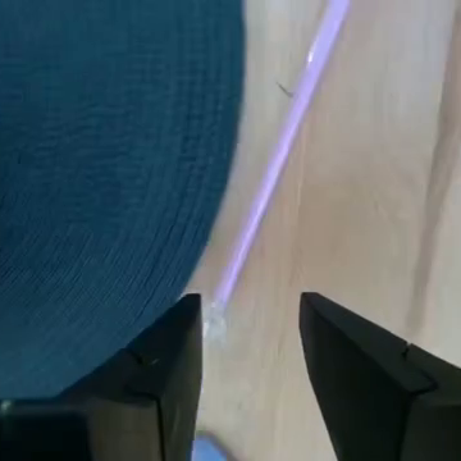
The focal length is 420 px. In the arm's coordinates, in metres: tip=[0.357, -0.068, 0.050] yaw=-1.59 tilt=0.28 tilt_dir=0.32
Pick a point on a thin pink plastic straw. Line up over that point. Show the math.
Thin pink plastic straw: pixel (259, 209)
Where the gripper would land: (249, 270)
Error right in the picture ≈ 0.004 m
Error up in the picture ≈ 0.024 m
Picture right, in the arm's axes = (cos(yaw), sin(yaw)) = (cos(-1.59), sin(-1.59)) = (-0.019, -1.000)
Picture up, in the arm's axes = (-sin(yaw), cos(yaw)) = (1.000, -0.019)
Move = error right · picture right + error up · picture up = 0.004 · (-0.019, -1.000) + 0.024 · (1.000, -0.019) = (0.024, -0.004) m
New position = tip + move = (0.357, -0.068) + (0.024, -0.004) = (0.381, -0.072) m
Length of the move = √(0.024² + (-0.004)²) = 0.024 m
Lined up before moving (within 0.02 m)? 0.024 ≥ 0.02, so no
